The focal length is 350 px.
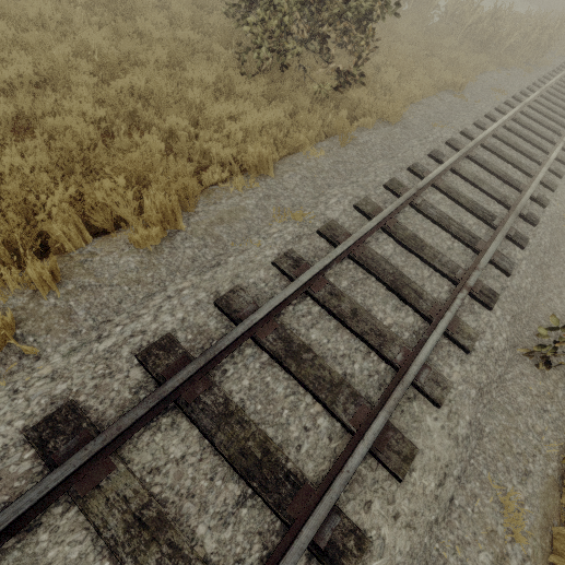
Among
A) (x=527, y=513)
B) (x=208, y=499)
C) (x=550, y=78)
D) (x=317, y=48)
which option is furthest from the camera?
(x=550, y=78)

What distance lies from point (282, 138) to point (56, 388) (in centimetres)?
572

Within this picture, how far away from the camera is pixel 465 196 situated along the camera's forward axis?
22.7 feet

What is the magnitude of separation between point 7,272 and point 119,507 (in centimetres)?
274

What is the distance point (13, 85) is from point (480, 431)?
8754 millimetres

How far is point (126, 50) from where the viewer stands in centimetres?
720

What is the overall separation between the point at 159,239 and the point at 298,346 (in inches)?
84.3

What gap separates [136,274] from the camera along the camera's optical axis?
12.7 feet

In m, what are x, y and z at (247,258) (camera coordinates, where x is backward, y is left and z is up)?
(-4.36, 0.45, 0.29)

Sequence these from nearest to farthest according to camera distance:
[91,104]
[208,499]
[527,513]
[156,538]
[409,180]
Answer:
[156,538]
[208,499]
[527,513]
[91,104]
[409,180]

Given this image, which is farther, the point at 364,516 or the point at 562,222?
the point at 562,222

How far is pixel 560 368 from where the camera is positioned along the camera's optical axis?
5.09 m

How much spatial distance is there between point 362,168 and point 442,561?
19.5ft

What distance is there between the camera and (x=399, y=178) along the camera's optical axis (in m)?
6.72

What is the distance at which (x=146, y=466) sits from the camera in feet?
8.66

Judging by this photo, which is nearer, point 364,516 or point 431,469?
point 364,516

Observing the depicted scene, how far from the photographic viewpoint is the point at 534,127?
35.6 ft

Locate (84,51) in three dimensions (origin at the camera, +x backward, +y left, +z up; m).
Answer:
(-6.85, 3.89, 4.51)

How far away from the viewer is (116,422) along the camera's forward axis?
2.55 metres

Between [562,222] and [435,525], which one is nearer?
[435,525]

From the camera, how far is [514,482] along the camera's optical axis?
12.3ft

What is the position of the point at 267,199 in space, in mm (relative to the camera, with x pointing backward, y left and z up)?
(-5413, 251, 1259)

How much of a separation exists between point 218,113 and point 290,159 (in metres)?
1.56
